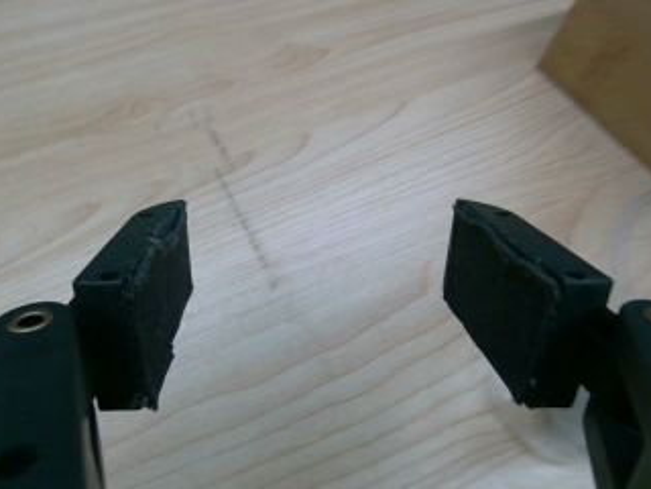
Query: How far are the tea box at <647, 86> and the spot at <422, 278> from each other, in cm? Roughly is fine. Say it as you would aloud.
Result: sixteen centimetres
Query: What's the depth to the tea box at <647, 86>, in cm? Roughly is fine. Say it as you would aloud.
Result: twenty-four centimetres
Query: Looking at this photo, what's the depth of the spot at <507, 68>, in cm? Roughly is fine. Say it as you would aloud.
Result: twenty-nine centimetres
